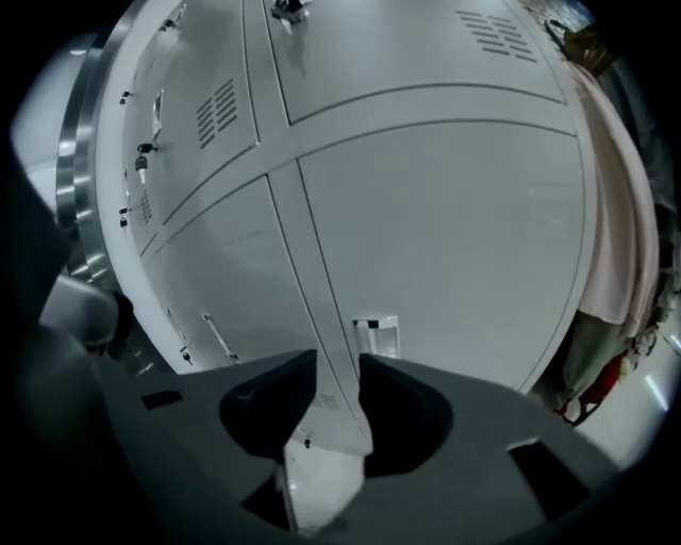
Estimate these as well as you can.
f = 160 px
Distance of the spot at (333, 150) from the lens? Give it in cm. Leave out the unit.
Answer:
9.9
does the spot at (428, 337) exceed 8 cm in distance from the camera
Answer:
yes
From the camera's point of view, is the spot at (271, 279) more than 25 cm away?
Answer:
no
Identify whichever of the spot at (243, 254) and the spot at (417, 302) lies farther from the camera.
Answer:
spot at (243, 254)
